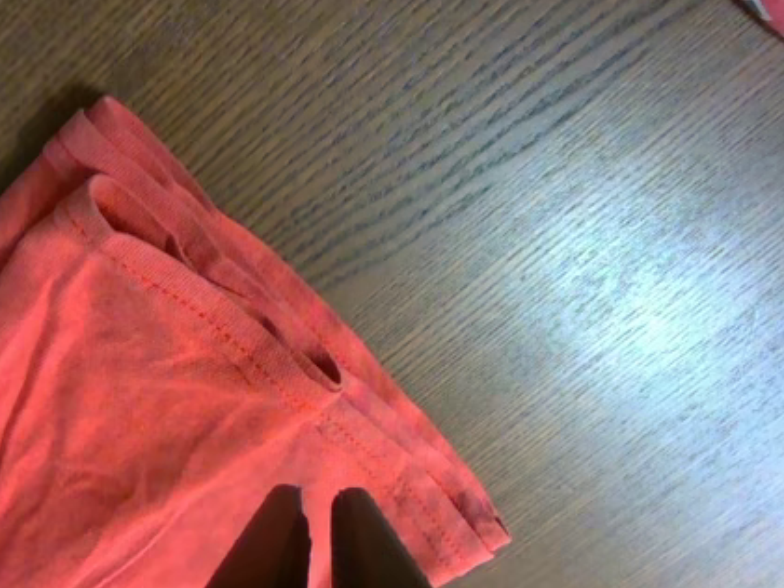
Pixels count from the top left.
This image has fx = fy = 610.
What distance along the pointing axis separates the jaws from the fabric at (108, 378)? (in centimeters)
7.5
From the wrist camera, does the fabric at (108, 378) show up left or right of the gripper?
left
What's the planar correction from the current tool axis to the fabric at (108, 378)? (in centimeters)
left 6.0, down 2.2
